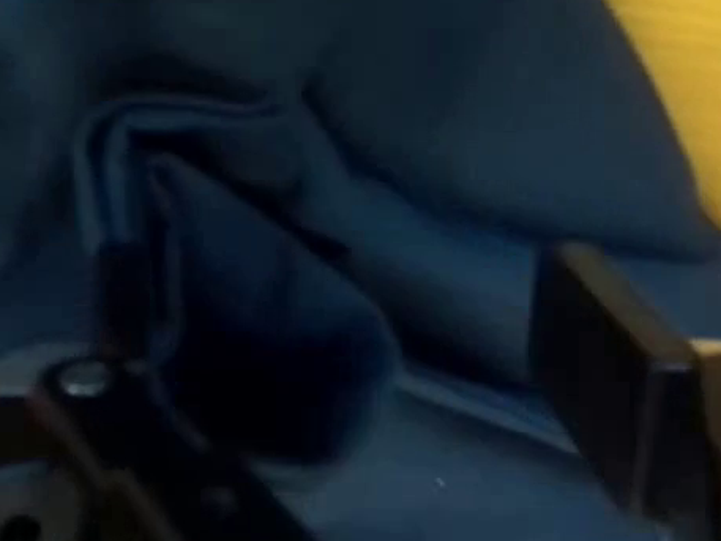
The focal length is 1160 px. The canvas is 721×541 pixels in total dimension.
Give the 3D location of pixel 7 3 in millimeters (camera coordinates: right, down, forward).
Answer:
(-57, -44, 181)

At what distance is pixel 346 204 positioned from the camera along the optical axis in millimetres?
230

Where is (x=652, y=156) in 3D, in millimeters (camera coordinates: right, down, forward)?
(56, -23, 239)

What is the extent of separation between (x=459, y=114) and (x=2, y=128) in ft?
0.284

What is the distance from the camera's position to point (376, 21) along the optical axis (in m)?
0.214

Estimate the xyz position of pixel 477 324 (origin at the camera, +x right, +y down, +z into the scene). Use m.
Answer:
(0.023, 0.011, 0.246)

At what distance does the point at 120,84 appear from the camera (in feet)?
0.659

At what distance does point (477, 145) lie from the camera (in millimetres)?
230

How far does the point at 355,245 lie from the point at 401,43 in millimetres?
42

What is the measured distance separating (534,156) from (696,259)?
50 millimetres

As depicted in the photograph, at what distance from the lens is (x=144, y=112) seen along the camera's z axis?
0.201 meters

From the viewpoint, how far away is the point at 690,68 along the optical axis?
245mm

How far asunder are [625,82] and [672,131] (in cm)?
1.8

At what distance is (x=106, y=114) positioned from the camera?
0.198 meters

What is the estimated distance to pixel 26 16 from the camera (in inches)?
7.17

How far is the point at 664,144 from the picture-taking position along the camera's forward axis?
0.239 m

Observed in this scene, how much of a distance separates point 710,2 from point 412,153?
0.207ft

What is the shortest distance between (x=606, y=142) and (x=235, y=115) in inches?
2.88
